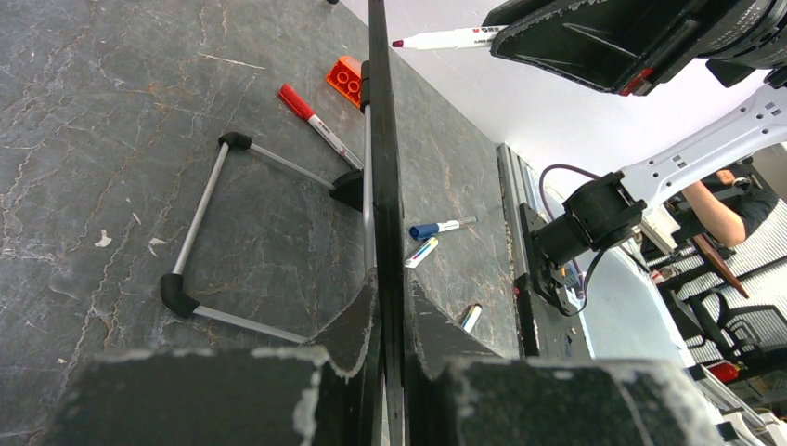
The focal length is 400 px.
How far away from the fingertips is the marker @ (302,111)?
=> Approximately 0.291 metres
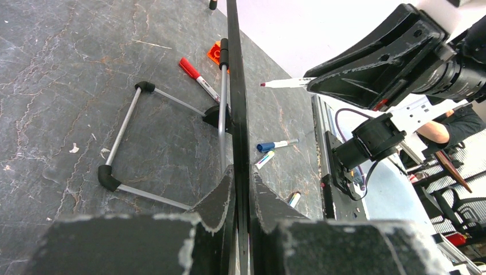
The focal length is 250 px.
How far away from the fingertips is the marker @ (294,82)?
=> Approximately 0.160 metres
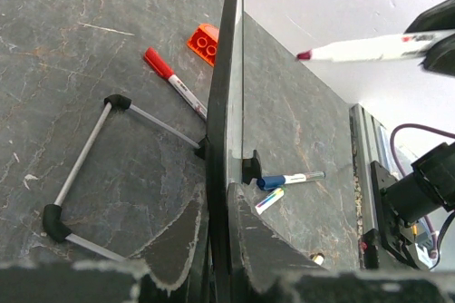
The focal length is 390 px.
How far away from the fingertips is the marker @ (271,181)?
=> Approximately 0.287 metres
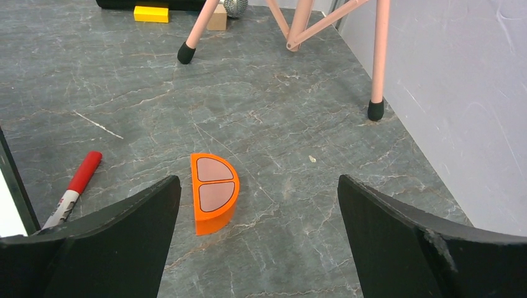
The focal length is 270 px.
How far away from the fingertips is the orange block @ (214,176)?
=> Approximately 0.085 metres
